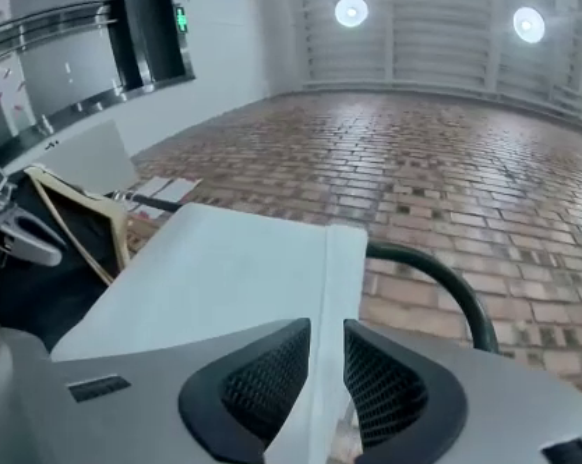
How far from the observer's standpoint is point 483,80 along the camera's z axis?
218.6cm

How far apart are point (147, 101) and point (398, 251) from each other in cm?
265.0

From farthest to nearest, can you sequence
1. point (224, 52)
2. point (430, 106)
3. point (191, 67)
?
point (224, 52) > point (191, 67) > point (430, 106)

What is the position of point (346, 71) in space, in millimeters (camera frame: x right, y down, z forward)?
(967, -3047, 3244)

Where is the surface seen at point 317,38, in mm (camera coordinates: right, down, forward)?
(364, -3669, 3047)

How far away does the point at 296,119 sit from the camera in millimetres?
1674

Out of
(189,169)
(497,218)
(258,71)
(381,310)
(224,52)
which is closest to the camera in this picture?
(381,310)

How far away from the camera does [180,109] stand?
2.141 metres

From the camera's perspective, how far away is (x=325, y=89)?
3187mm

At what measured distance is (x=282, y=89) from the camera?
3.462 meters

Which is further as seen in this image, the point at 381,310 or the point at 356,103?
the point at 356,103

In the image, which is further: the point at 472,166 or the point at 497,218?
the point at 472,166

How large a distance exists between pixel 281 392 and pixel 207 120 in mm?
2894

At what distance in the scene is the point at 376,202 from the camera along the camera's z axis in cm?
65.2

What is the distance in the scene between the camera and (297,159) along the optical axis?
3.282 ft

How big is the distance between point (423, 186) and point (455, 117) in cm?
140.5

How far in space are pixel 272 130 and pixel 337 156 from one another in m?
0.762

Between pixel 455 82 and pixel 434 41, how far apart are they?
2.786ft

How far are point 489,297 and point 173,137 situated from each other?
2624 millimetres

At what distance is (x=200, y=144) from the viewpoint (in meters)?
1.540

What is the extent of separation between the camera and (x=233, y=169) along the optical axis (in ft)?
3.404

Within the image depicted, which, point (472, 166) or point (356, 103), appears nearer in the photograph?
point (472, 166)

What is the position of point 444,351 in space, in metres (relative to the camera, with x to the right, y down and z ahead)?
(0.055, 0.047, 0.061)
